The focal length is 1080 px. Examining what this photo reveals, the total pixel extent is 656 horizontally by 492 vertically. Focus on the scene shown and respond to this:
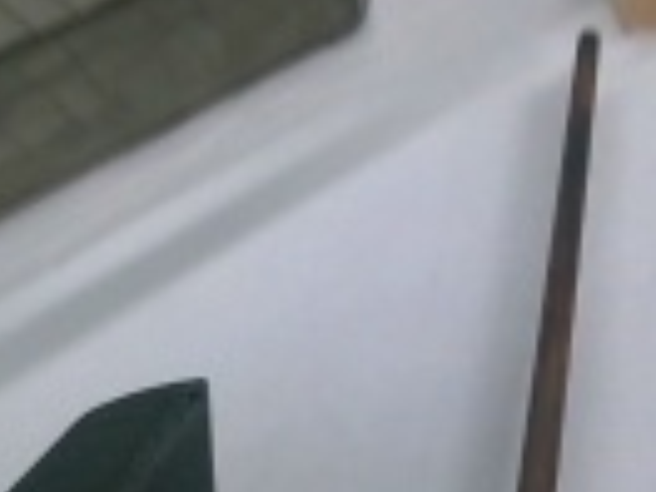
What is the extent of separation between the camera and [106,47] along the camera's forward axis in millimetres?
198

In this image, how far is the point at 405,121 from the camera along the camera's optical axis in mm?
220

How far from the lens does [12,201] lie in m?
0.201

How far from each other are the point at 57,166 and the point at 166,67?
2.7 cm

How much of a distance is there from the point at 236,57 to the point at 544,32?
69 millimetres

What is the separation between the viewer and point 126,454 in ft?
0.280

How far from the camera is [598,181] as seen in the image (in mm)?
208

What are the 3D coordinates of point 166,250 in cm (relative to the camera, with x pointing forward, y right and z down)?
(19.8, -2.8, 0.1)

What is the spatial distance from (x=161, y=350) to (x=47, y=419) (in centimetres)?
2.1

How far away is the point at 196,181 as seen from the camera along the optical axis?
0.210 meters

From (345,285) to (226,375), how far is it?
27 mm

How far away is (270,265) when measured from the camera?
19.5 centimetres

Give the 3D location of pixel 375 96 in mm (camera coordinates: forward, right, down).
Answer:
(226, 10, -30)

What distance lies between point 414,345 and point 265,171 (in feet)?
0.164

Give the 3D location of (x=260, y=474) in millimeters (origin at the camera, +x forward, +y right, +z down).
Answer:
(165, -10, 35)

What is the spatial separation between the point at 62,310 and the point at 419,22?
0.339ft

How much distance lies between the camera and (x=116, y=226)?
0.203m

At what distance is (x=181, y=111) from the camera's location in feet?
0.714
